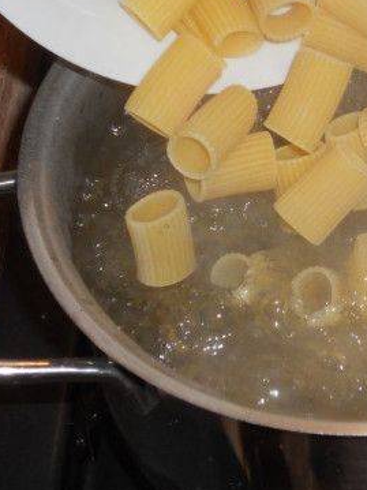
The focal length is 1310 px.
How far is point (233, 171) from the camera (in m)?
0.43
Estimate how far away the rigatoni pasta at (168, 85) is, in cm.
41.1
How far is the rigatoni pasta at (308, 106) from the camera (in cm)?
42.6
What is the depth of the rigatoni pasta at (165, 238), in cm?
40.3
